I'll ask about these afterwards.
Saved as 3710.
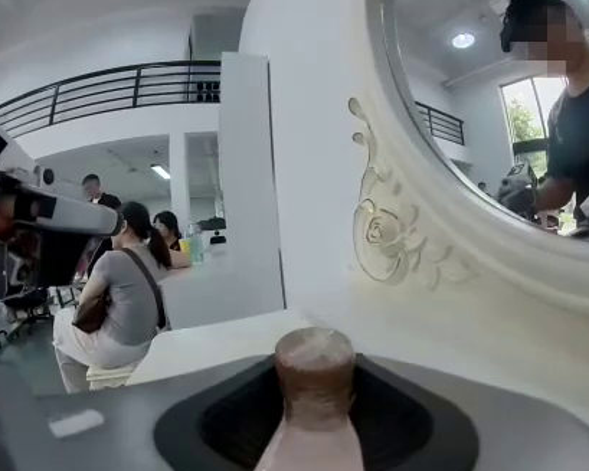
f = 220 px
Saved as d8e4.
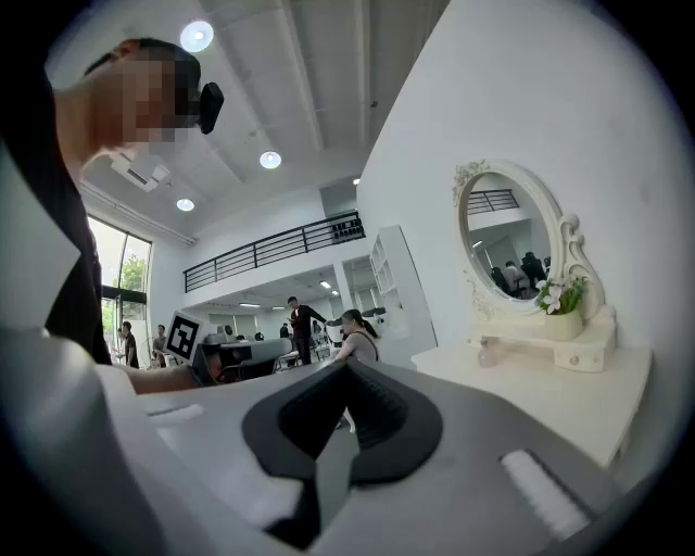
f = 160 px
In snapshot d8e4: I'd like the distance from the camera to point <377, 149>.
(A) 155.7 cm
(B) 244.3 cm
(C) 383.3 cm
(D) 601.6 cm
A
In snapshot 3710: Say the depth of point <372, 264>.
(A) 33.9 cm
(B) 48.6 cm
A
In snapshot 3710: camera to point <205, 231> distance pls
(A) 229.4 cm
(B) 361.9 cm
A
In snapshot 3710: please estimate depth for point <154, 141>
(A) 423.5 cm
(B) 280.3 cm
B
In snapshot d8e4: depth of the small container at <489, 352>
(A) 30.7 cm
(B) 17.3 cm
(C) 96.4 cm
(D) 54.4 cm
D
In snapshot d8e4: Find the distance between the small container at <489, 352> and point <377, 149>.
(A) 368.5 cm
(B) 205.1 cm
B
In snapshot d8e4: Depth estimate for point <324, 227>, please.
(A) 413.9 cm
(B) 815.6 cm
A
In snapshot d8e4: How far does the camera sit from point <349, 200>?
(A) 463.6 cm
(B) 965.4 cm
A
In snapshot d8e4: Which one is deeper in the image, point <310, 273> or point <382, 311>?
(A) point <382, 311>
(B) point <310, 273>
B
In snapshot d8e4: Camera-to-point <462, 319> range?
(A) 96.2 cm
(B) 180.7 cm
A
